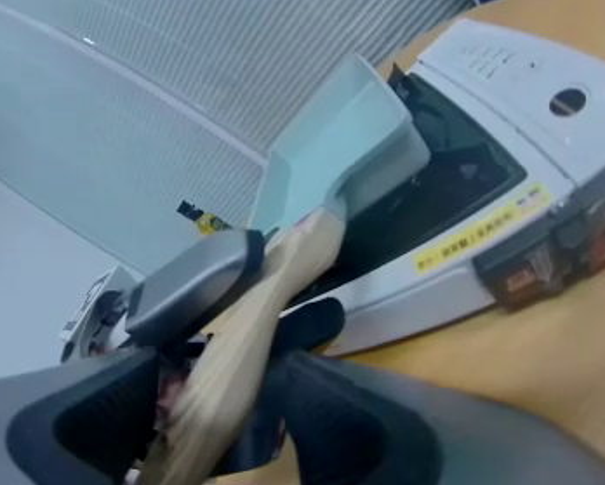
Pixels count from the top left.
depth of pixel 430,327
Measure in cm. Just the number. 19.2
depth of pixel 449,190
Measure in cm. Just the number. 16.2
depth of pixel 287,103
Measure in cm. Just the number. 73.8
